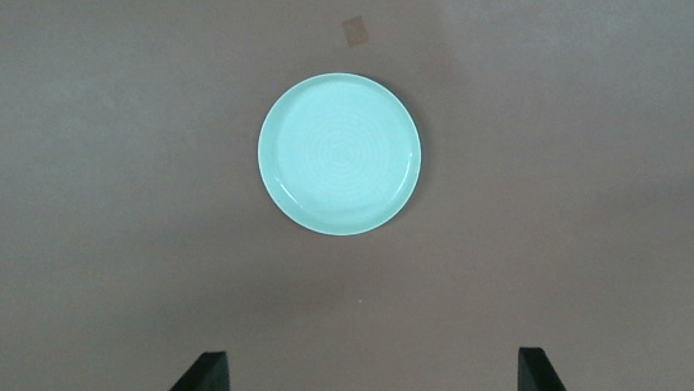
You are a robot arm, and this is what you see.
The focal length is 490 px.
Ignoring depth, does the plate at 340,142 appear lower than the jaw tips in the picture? No.
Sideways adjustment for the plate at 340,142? Left by 6.7 centimetres.
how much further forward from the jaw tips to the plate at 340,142 About 41.0 centimetres.
